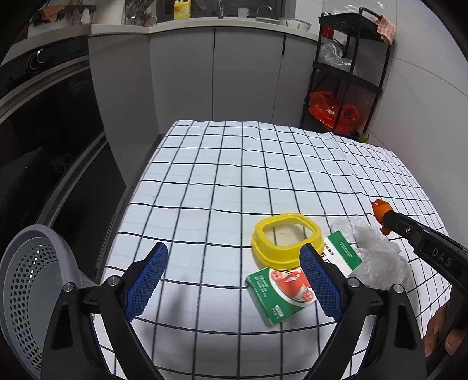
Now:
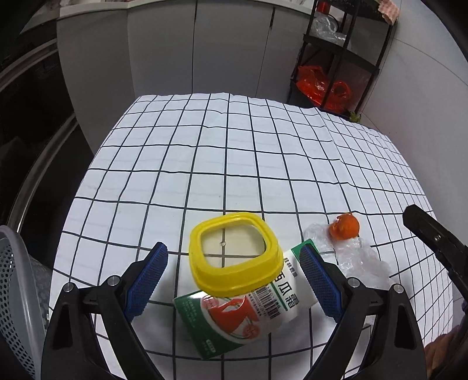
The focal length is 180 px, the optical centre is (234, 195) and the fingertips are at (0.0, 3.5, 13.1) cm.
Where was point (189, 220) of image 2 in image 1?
[246, 222]
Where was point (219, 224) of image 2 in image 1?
[275, 221]
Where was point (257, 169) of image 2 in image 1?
[292, 184]
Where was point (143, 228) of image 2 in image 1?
[208, 228]
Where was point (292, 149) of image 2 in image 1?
[316, 168]
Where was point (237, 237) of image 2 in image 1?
[284, 233]
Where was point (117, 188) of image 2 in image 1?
[176, 197]
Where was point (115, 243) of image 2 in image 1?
[181, 241]
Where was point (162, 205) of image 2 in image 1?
[222, 210]
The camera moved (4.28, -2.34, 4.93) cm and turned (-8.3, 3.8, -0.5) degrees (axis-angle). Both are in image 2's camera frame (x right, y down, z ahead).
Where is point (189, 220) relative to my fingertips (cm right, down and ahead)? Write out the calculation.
In image 1: (246, 222)
Lens distortion: small
With the camera's turn undone = (246, 222) rotated by (8.3, -3.8, 0.5) degrees = (234, 196)
Disparity in x = 234 - 189 = 45 px
Pixels from centre = 234 - 234 = 0 px
Depth = (focal length * move right - pixels from centre * move ahead) / disparity = (180 * 4.28 - 0 * 4.93) / 45 = (770.4 - 0) / 45 = 770.4 / 45 = 17.1 cm
Right of the camera ~ -4.4 cm
Down from the camera ~ 2.5 cm
From the fingertips = (right, down, depth) - fingertips = (-4.4, 2.5, 17.1) - (0.0, 3.5, 13.1) = (-4.4, -1.0, 4.0) cm
Between the fingers? no
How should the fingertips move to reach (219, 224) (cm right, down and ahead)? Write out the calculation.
In image 1: (275, 221)
Lens distortion: small
With the camera's turn undone = (275, 221) rotated by (8.3, -3.8, 0.5) degrees = (262, 195)
Disparity in x = 262 - 219 = 43 px
Pixels from centre = 262 - 234 = 28 px
Depth = (focal length * move right - pixels from centre * move ahead) / disparity = (180 * 4.28 - 28 * 4.93) / 43 = (770.4 - 138.04) / 43 = 632.36 / 43 = 14.7 cm
Right of the camera = (x - centre x) * depth / focal length = (219 - 234) * 14.7 / 180 = -1.2 cm
Down from the camera = (y - centre y) * depth / focal length = (224 - 195) * 14.7 / 180 = 2.4 cm
From the fingertips = (right, down, depth) - fingertips = (-1.2, 2.4, 14.7) - (0.0, 3.5, 13.1) = (-1.2, -1.1, 1.6) cm
Between the fingers? no
